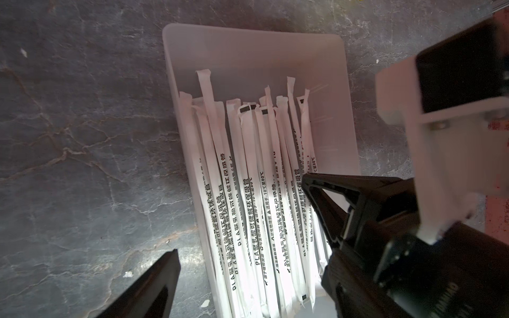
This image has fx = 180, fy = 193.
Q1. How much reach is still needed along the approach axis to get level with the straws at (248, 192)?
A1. about 0.095 metres

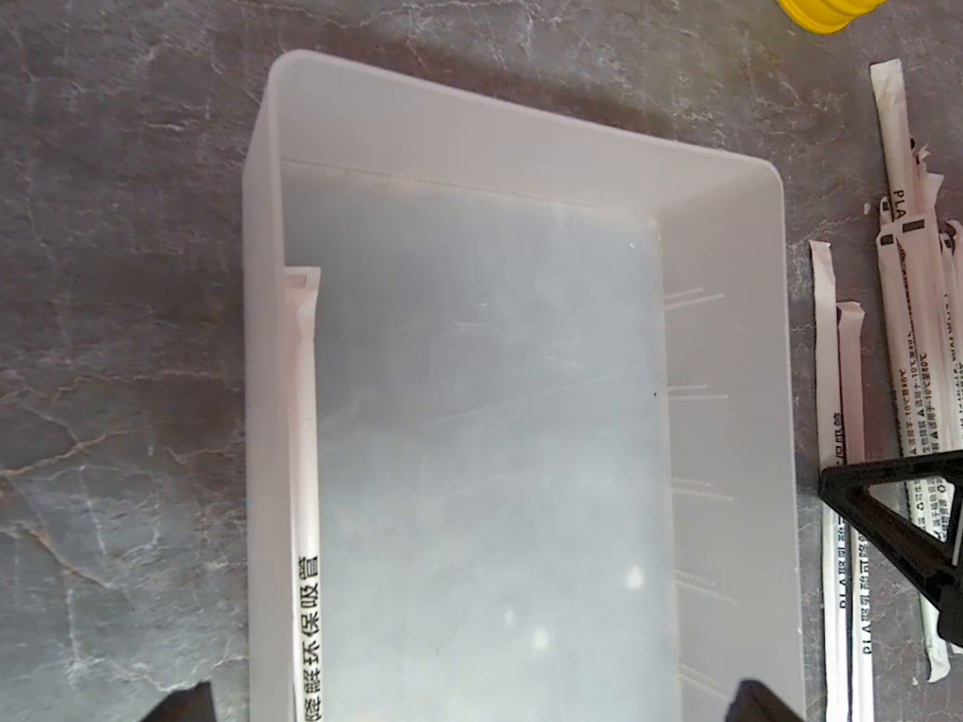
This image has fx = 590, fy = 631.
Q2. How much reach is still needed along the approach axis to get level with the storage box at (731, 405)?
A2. about 0.129 metres

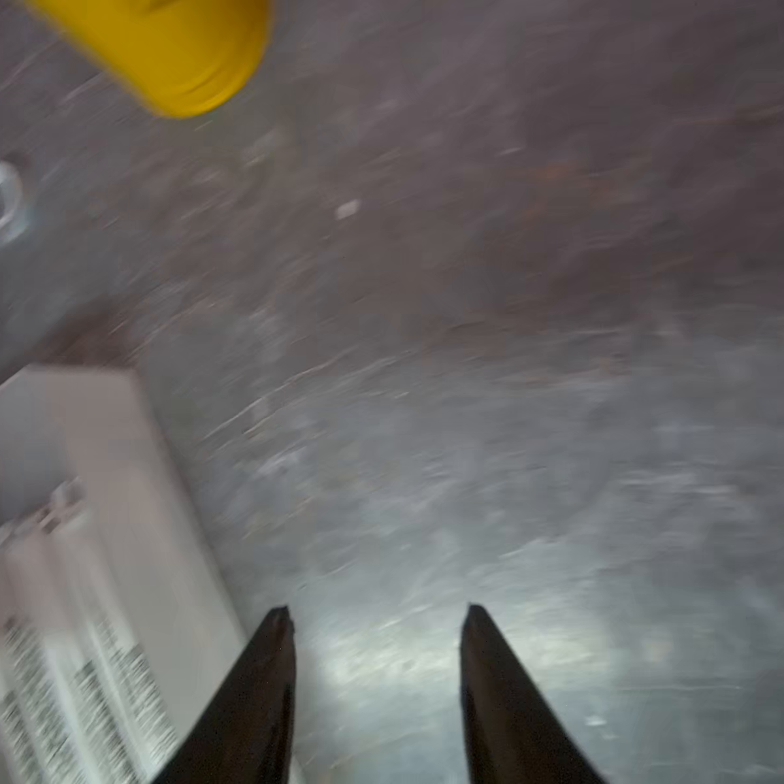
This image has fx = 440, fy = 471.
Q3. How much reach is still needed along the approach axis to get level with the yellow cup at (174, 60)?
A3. about 0.198 metres

